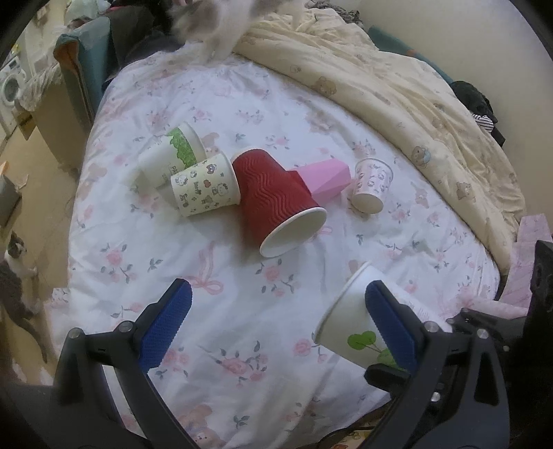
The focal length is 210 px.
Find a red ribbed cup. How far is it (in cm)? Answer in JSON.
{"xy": [281, 212], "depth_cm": 20.6}
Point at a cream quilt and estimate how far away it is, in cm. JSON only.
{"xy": [396, 94], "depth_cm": 48.8}
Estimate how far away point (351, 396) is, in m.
0.177
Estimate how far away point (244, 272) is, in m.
0.240
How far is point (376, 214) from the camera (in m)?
0.332
